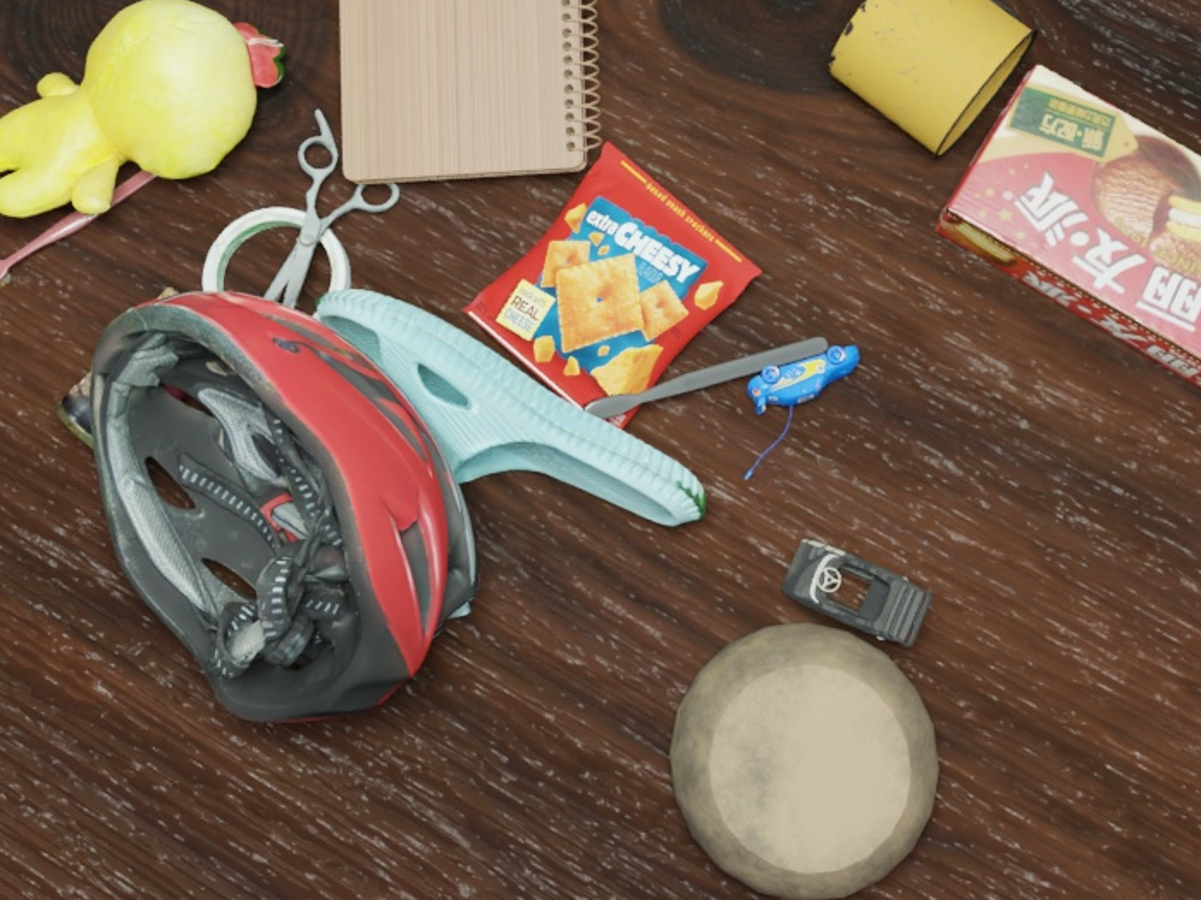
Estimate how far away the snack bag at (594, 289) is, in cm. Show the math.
Edge pixels: (684, 204), (537, 378)
Physical span: about 14.6 cm
Span in pixels = sqrt((684 - 537)^2 + (378 - 204)^2) = 228 px
Focal length: about 1580 px
Depth = focal length * physical span / span in pixels = 1580 * 14.6 / 228 = 101.2 cm
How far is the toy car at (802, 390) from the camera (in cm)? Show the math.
Edge pixels: (859, 352), (743, 474)
Physical span: about 10.6 cm
Span in pixels = sqrt((859 - 743)^2 + (474 - 352)^2) = 168 px
Depth = focal length * physical span / span in pixels = 1580 * 10.6 / 168 = 99.7 cm
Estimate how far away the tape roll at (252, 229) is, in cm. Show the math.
Edge pixels: (203, 264), (349, 261)
Physical span: about 9.7 cm
Span in pixels = sqrt((349 - 203)^2 + (264 - 261)^2) = 146 px
Depth = focal length * physical span / span in pixels = 1580 * 9.7 / 146 = 105.0 cm
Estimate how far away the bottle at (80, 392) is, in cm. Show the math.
Edge pixels: (168, 287), (80, 442)
Physical span: about 11.4 cm
Span in pixels = sqrt((168 - 80)^2 + (442 - 287)^2) = 178 px
Depth = focal length * physical span / span in pixels = 1580 * 11.4 / 178 = 101.2 cm
